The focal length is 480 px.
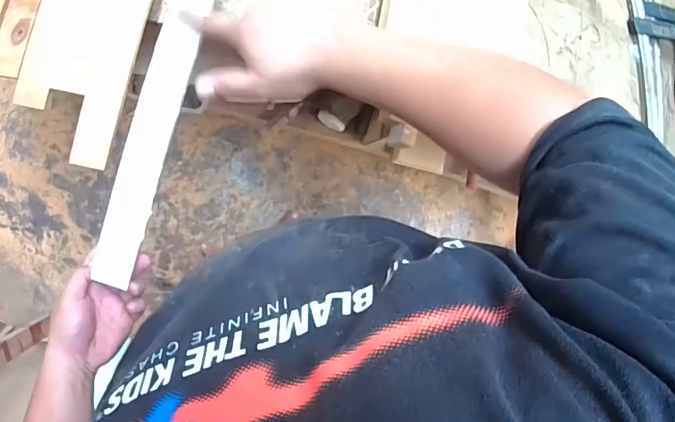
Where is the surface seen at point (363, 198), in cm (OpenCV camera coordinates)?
(8.0, -3.9, 144.6)

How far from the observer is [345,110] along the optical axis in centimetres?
111.5

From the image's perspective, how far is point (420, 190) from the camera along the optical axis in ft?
4.88

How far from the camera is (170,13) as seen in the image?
44.9 cm

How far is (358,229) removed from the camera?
0.38 metres

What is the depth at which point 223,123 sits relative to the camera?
1.36 metres

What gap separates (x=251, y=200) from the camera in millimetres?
1388

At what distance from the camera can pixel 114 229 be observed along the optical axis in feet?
1.48

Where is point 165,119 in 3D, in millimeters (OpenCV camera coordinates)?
(-171, -95, 456)

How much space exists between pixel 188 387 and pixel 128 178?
10.78 inches

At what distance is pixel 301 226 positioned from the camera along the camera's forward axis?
1.228 feet

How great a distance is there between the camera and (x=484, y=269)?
0.26m

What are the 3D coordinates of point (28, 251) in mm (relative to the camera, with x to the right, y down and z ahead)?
(-943, 113, 1239)

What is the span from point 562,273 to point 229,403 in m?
0.20
